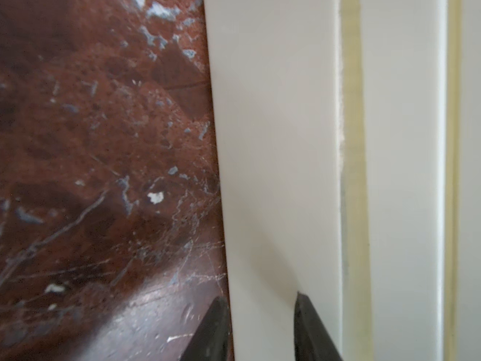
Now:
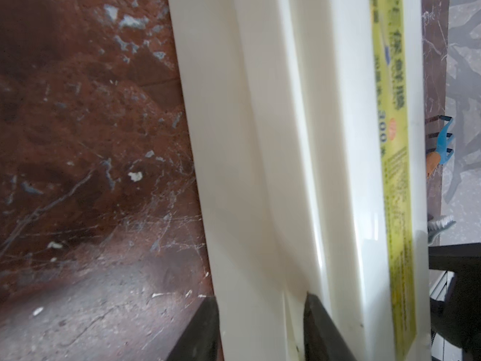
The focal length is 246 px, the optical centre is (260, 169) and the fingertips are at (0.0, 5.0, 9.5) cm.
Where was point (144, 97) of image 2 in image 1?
[170, 102]
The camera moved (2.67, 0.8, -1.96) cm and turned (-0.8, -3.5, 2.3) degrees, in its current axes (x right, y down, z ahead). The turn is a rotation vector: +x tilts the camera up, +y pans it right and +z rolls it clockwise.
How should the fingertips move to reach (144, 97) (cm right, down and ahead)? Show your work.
Match in image 1: (170, 102)
Lens distortion: small
Corrected for the turn = (170, 102) rotated by (0.8, 3.5, -2.3) degrees = (184, 103)
Disparity in x = 184 - 144 = 40 px
Pixels from centre = 184 - 260 = -76 px
Depth = (focal length · move right - pixels from centre · move ahead) / disparity = (246 · 2.67 - (-76) · (-1.96)) / 40 = (656.82 - 148.96) / 40 = 507.86 / 40 = 12.7 cm
Right of the camera ≈ -6.0 cm
Down from the camera ≈ -3.5 cm
From the fingertips = (right, down, depth) - fingertips = (-6.0, -3.5, 12.7) - (0.0, 5.0, 9.5) = (-6.0, -8.5, 3.2) cm
Between the fingers? no
